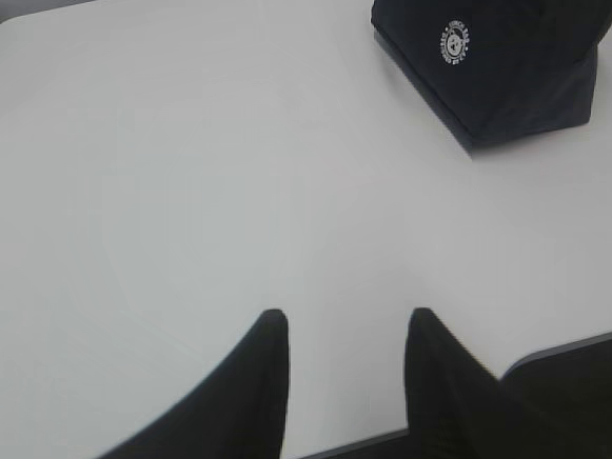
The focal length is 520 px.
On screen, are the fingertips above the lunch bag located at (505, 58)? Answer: no
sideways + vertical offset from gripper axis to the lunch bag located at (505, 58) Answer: 119 millimeters to the right, then 42 millimeters up
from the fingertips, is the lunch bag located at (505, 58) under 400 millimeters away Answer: yes
